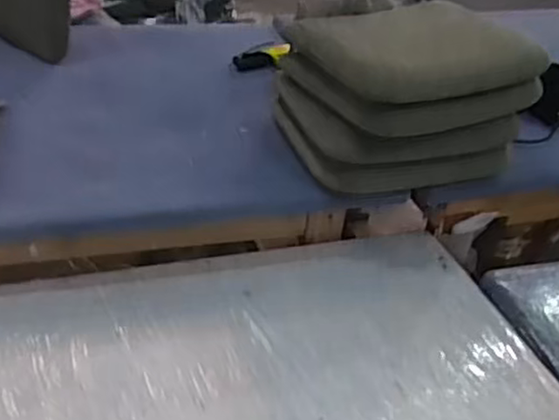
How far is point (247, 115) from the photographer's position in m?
1.625

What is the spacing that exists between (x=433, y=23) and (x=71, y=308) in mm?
954

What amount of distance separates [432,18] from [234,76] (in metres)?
0.541

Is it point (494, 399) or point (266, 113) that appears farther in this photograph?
point (266, 113)

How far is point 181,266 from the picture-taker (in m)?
1.367

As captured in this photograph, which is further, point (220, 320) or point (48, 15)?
point (48, 15)

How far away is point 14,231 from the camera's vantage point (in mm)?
1263

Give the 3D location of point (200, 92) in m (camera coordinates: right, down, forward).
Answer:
(-0.202, -0.293, 1.738)

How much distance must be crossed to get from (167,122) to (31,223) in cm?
46.0

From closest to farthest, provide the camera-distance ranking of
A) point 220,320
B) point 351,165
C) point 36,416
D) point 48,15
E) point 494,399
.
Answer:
point 36,416
point 494,399
point 220,320
point 351,165
point 48,15

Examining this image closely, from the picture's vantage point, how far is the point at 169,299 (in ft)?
4.162

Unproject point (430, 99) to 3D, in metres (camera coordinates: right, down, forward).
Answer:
(0.274, -0.196, 1.270)

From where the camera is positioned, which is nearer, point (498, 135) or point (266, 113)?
point (498, 135)

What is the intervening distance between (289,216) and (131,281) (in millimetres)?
355

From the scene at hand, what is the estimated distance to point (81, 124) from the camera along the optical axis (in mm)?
1559

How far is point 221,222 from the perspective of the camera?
4.500ft

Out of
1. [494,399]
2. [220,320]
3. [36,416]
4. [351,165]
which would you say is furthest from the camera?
[351,165]

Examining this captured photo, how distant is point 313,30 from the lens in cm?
143.8

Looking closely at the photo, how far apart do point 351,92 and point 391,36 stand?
0.183m

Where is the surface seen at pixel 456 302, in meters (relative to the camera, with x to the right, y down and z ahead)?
(0.351, 0.185, 1.336)

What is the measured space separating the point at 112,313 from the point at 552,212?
104.2cm

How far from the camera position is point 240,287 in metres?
1.305

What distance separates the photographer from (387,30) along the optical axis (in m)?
1.451
